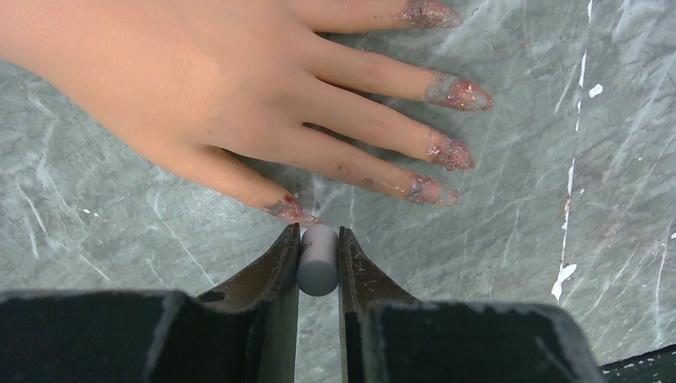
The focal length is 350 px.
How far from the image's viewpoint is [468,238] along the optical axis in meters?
0.209

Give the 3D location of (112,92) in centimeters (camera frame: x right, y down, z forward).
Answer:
(-7.5, -3.3, 11.3)

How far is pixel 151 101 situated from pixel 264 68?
40 mm

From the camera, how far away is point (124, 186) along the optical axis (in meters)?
0.162

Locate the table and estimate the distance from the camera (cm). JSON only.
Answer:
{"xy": [519, 240], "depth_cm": 21.6}

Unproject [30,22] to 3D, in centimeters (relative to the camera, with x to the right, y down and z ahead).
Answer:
(-9.0, -5.0, 10.0)

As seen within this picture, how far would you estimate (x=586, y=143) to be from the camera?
19.1 centimetres

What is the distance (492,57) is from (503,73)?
10mm

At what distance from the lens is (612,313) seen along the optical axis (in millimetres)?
267

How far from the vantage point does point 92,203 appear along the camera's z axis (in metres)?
0.164

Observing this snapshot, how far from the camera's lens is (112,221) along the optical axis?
170 millimetres

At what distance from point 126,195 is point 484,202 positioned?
0.623ft

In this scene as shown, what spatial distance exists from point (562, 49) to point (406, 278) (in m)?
0.148

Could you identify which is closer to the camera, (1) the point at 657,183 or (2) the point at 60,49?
(2) the point at 60,49

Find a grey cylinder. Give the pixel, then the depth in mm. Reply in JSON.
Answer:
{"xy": [317, 272], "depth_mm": 118}

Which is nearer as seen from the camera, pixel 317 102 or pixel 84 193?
pixel 317 102

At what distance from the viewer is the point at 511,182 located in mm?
195

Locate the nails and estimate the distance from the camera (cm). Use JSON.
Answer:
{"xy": [457, 93], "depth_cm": 14.6}

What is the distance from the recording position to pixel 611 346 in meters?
0.289

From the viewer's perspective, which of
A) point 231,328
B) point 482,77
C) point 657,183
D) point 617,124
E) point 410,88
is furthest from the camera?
point 657,183
